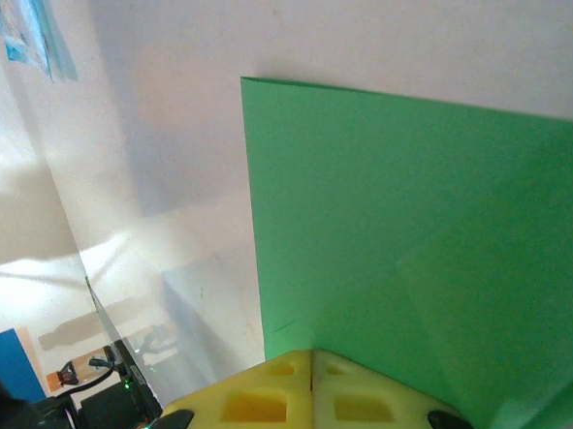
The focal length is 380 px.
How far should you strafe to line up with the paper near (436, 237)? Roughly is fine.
2 centimetres right

